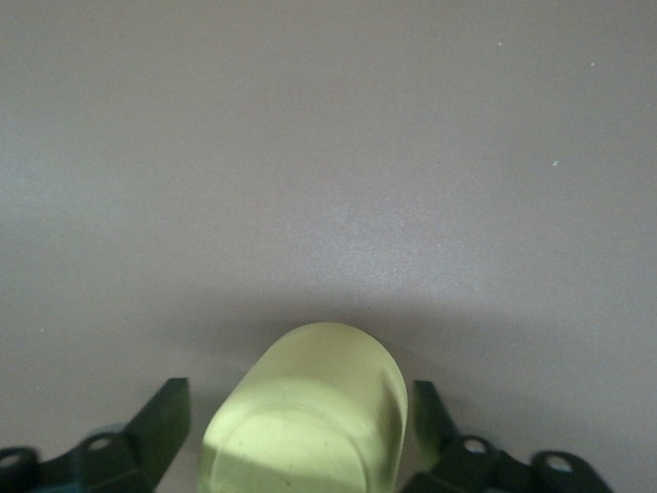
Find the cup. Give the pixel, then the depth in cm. <308, 410>, 11 cm
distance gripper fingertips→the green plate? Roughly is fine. No green plate in view
